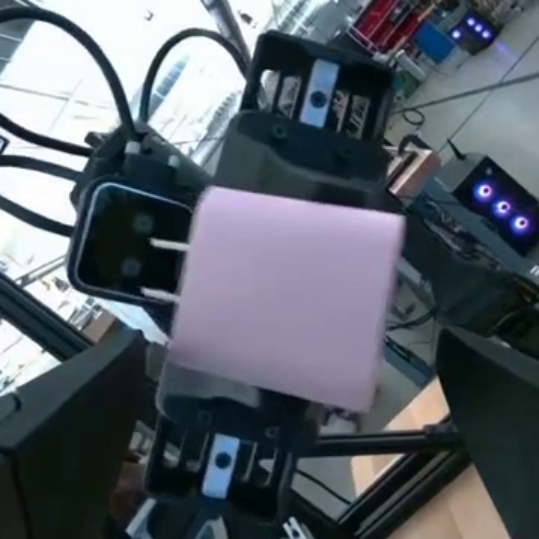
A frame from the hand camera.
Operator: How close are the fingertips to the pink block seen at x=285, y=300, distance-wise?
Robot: Approximately 1.4cm.
